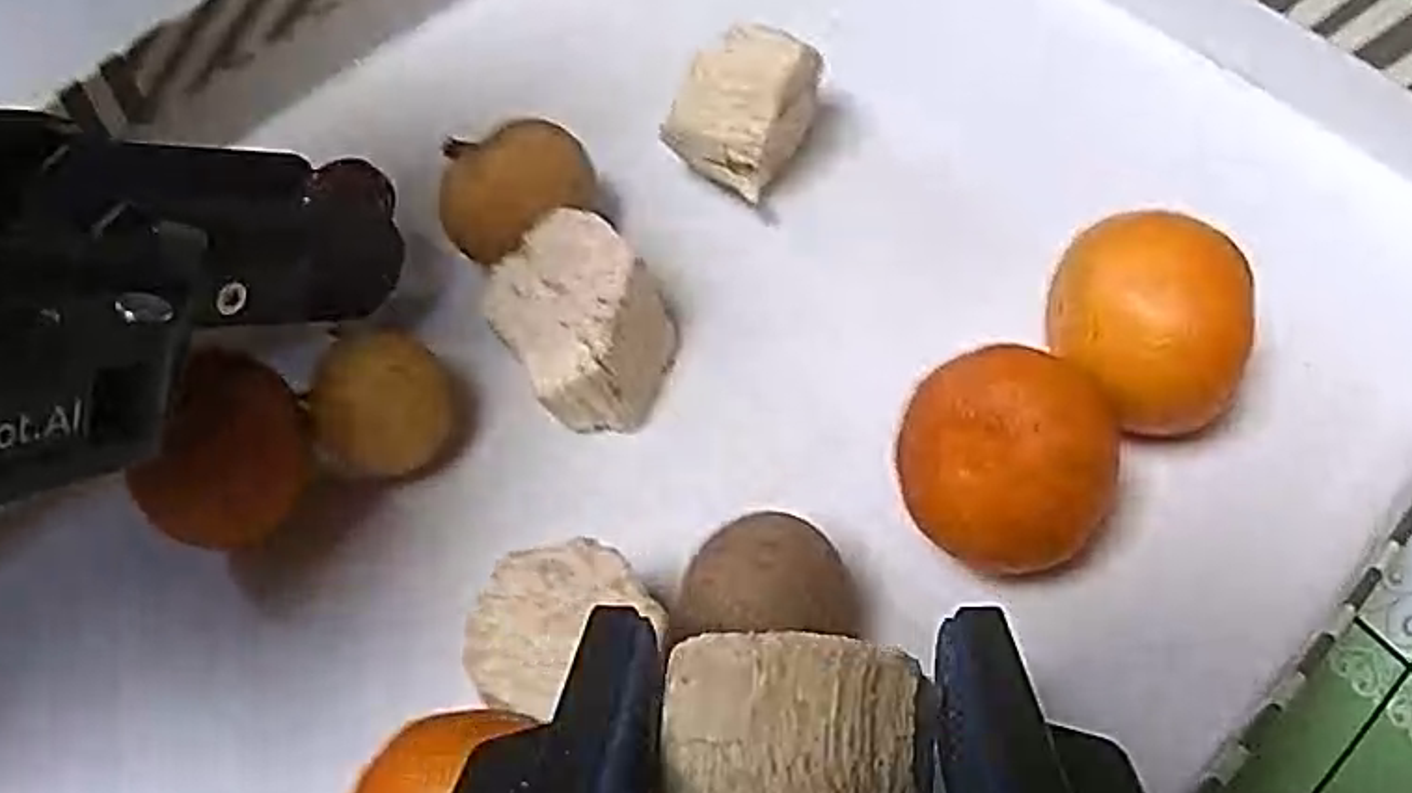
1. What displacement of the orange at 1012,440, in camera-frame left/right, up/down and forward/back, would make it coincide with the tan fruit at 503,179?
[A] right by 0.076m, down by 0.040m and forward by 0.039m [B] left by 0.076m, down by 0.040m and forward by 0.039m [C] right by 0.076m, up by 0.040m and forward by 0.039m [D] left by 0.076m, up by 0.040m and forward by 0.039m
[D] left by 0.076m, up by 0.040m and forward by 0.039m
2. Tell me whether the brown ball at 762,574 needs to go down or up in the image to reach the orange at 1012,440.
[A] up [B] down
[A] up
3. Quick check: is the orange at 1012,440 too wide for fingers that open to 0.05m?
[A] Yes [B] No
[B] No
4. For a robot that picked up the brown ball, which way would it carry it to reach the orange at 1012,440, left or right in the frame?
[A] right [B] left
[A] right
